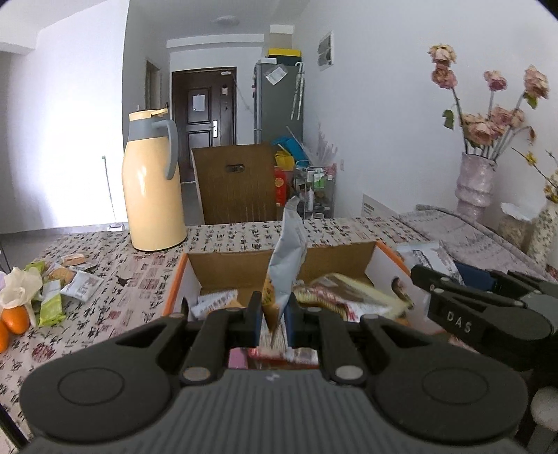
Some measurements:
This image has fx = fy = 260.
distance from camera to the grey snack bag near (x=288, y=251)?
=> 10.9 cm.
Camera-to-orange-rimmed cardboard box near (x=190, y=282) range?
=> 37.2 cm.
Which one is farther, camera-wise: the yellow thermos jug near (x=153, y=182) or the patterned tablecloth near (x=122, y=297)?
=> The yellow thermos jug.
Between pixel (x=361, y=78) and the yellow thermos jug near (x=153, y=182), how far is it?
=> 155.5 cm.
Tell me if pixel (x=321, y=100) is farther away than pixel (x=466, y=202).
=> Yes.
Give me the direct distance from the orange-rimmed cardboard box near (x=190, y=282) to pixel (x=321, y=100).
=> 236.2 cm.
